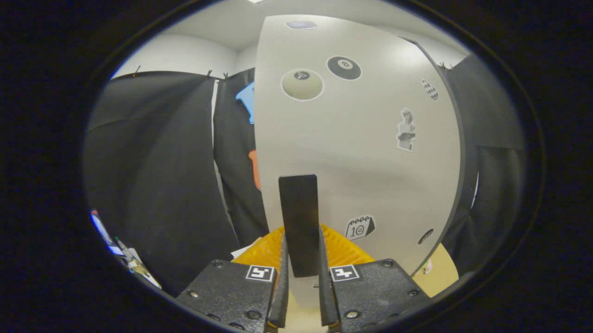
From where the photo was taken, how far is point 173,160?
2.106 feet

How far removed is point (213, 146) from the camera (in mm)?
950

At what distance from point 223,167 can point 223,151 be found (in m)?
0.12

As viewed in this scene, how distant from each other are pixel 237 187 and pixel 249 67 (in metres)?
1.18

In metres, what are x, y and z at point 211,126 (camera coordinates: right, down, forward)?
(-0.641, -0.341, 0.893)

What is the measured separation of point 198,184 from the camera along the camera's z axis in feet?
2.60

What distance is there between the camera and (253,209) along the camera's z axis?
91.9 cm

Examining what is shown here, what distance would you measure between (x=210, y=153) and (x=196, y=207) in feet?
1.42

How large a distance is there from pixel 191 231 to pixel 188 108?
3.029ft

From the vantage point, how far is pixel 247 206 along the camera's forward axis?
93.1 cm

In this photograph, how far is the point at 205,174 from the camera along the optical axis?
0.84 metres

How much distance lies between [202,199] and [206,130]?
536 millimetres

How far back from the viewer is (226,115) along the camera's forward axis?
909 millimetres

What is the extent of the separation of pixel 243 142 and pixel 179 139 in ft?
1.46

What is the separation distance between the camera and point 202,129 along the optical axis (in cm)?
82.5

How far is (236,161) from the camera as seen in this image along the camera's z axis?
3.019 feet

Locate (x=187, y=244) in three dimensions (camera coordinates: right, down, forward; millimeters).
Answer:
(-721, 559, 606)

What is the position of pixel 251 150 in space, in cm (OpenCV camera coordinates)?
(-30.8, -12.7, 88.9)
